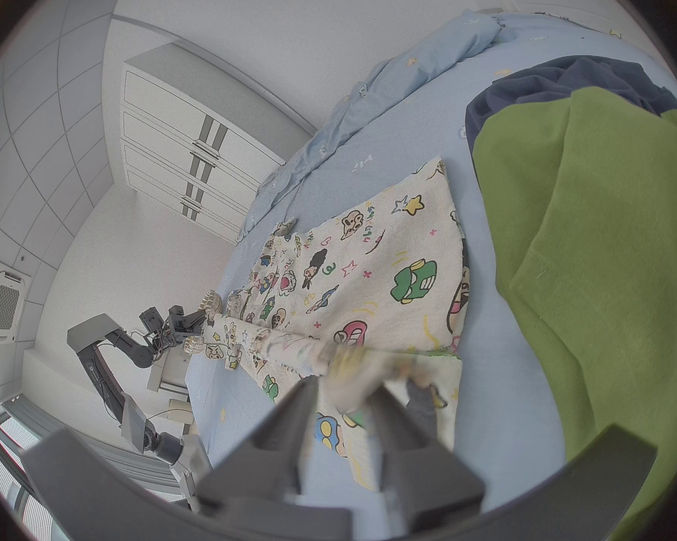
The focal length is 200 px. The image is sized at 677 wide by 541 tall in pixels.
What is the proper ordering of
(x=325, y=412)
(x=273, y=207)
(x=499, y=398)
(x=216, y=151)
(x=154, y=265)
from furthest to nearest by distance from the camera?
1. (x=154, y=265)
2. (x=216, y=151)
3. (x=273, y=207)
4. (x=325, y=412)
5. (x=499, y=398)

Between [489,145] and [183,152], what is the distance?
1.950 m

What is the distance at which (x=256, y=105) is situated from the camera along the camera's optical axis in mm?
1168

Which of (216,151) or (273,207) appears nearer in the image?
(273,207)

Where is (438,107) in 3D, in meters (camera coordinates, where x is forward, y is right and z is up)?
(0.267, 0.178, 0.287)

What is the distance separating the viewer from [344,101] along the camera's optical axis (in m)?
0.604

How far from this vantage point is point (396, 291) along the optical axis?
176mm

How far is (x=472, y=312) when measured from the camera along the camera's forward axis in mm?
122

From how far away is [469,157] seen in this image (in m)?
0.181

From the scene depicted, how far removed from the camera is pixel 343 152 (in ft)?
1.642

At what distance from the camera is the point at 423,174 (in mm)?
207

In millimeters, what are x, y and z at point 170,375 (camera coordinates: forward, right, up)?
(2244, -2617, -1623)

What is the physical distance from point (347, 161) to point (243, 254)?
68.3cm

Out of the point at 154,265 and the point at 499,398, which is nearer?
the point at 499,398

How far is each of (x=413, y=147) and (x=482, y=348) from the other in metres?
0.292

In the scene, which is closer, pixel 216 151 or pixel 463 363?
pixel 463 363

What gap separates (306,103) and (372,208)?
1.629 meters

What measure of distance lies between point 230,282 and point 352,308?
32.55 inches

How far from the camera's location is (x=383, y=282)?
19.2cm

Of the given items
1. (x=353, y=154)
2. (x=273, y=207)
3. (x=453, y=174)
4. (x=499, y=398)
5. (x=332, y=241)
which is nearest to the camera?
(x=499, y=398)

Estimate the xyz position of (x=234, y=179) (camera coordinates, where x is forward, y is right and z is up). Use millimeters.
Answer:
(1443, -857, 762)

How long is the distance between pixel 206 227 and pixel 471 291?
2.710 metres

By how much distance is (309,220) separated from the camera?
1.417ft
